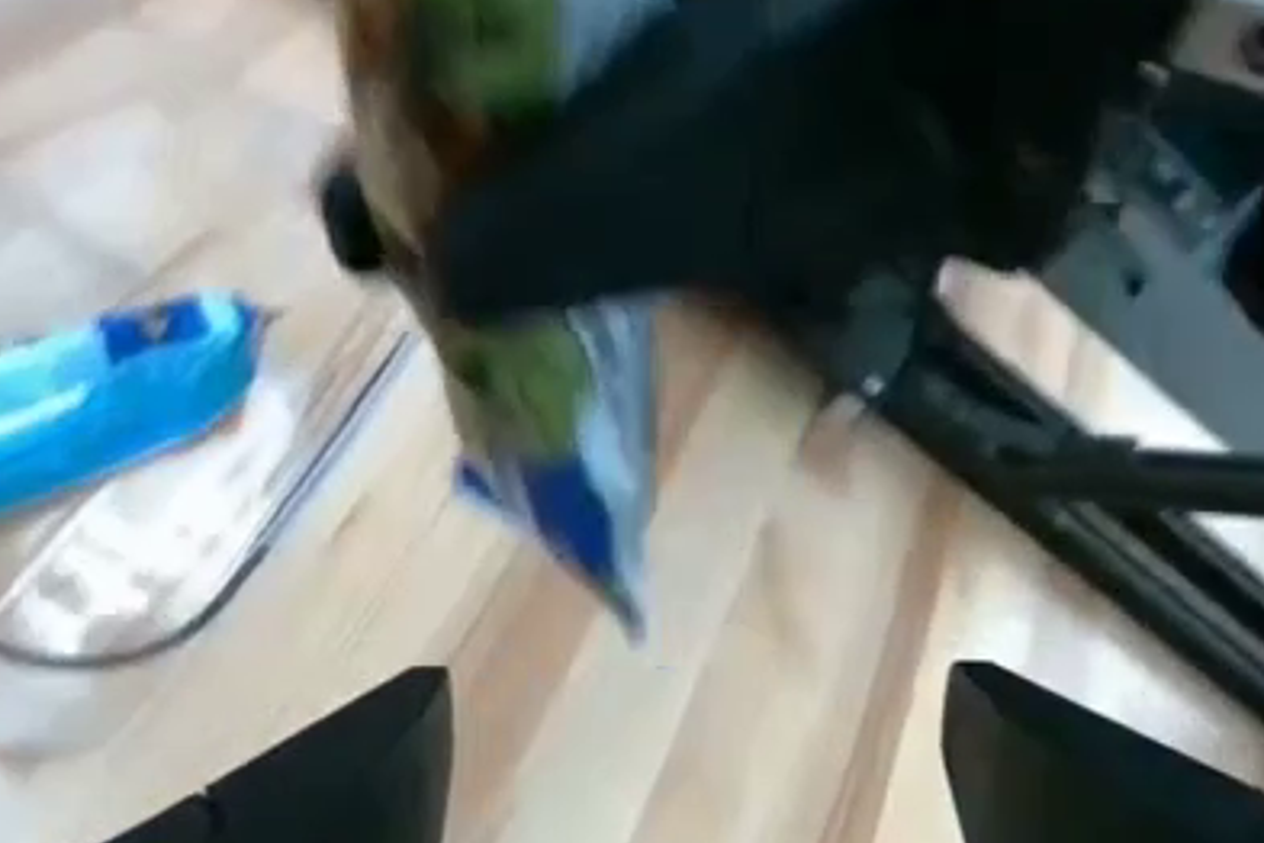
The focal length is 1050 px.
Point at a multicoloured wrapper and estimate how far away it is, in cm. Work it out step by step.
Pixel: (85, 397)
Edge pixels: (1, 349), (56, 494)
Apparent size = √((56 − 1)² + (494 − 349)²) = 155 px
Physical size ≈ 4.0 cm
Distance = focal length × physical size / apparent size = 1050 × 4.0 / 155 = 27.1 cm
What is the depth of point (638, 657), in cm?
36.5
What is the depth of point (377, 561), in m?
0.334
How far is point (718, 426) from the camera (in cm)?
43.4
